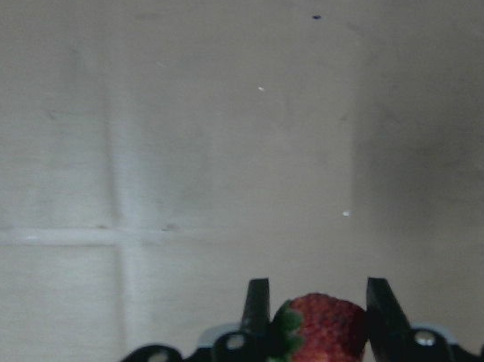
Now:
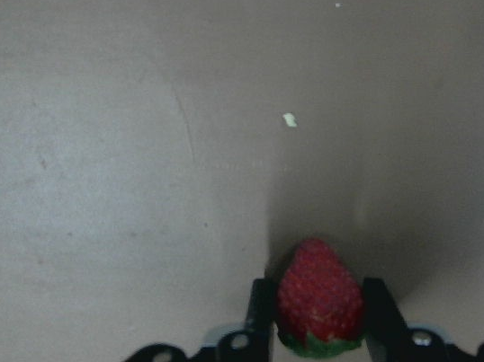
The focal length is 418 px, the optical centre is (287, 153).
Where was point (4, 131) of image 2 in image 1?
out of view
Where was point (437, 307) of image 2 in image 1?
out of view
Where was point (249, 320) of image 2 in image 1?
on the gripper
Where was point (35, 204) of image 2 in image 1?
out of view
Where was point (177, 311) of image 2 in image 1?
out of view
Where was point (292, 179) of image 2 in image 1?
out of view
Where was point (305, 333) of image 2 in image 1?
moved
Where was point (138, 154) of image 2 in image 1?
out of view
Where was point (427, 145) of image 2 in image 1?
out of view
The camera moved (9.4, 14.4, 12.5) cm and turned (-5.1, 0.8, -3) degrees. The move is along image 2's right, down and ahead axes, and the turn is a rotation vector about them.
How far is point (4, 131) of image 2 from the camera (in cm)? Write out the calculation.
Same point in image 1: out of view, so can't triangulate
Depth by eye ≈ 14.4 cm
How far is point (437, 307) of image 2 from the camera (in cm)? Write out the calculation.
Same point in image 1: out of view, so can't triangulate
Depth by eye ≈ 16.0 cm
